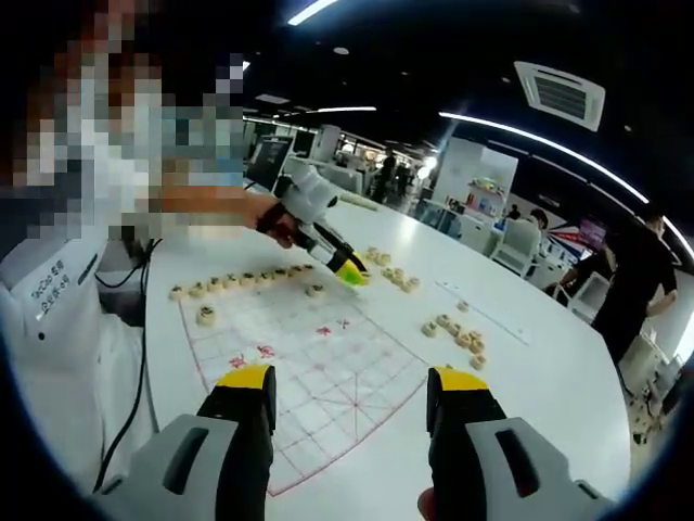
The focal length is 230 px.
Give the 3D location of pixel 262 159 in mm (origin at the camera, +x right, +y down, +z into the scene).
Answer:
(-388, -459, 883)

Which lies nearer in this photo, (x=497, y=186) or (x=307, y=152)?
(x=497, y=186)

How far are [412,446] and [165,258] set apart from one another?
0.474 m

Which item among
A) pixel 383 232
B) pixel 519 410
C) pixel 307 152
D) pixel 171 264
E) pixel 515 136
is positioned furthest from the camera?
pixel 307 152

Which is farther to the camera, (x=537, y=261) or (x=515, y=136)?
(x=515, y=136)

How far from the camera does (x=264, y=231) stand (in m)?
0.367

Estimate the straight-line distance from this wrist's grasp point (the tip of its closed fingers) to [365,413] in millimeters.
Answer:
121

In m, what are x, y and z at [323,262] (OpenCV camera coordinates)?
(-0.042, -0.002, 0.346)

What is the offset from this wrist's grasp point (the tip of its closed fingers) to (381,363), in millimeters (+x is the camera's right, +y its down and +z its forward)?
(27, 71, 142)

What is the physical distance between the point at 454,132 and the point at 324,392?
5.526m

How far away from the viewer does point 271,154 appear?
2.740 feet

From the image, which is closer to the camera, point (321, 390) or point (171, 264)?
point (321, 390)

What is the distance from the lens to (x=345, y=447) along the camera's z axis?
0.158 metres

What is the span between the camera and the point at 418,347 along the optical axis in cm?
31.0

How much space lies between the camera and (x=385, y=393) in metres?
0.226

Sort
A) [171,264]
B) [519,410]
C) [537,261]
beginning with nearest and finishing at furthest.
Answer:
[519,410]
[171,264]
[537,261]

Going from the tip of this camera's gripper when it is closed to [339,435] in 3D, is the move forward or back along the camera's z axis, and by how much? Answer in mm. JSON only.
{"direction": "forward", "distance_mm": 41}

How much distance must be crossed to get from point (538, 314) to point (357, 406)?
66.3 centimetres

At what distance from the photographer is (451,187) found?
4360 mm

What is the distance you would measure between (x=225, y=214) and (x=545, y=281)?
3.253 m

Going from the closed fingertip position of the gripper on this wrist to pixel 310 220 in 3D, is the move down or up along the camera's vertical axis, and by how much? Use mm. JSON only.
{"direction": "up", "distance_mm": 120}

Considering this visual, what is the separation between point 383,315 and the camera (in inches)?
14.43

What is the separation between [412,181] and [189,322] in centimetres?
516.9

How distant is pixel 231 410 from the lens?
0.204 feet

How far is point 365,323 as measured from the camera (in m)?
0.336

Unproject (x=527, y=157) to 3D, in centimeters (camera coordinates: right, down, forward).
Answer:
(383.4, -228.7, 347.8)

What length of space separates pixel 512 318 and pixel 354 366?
45.2cm
